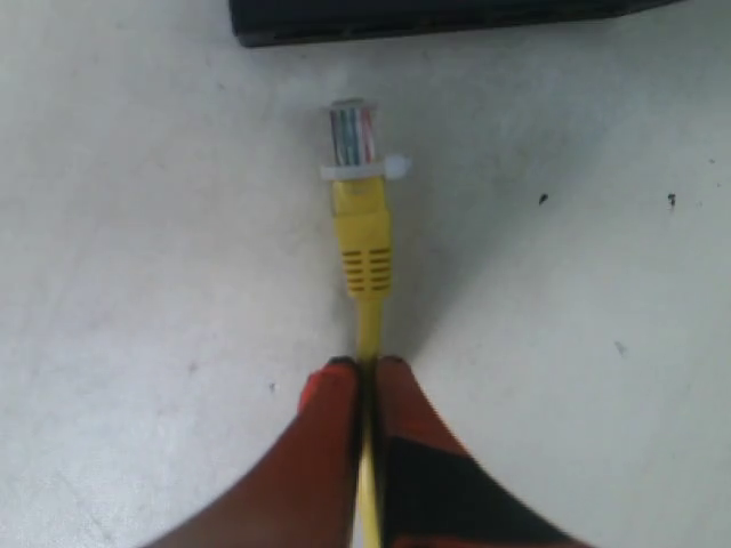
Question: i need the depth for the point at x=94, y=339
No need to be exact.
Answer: The camera is 12 cm from the point at x=94, y=339.

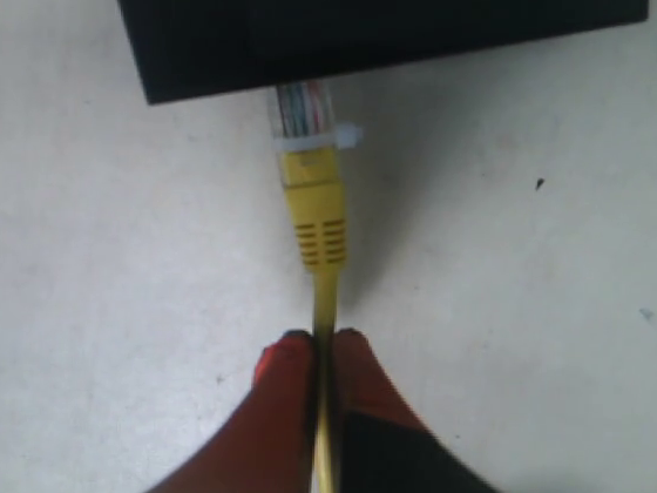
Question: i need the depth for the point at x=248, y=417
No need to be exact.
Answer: The camera is 8 cm from the point at x=248, y=417.

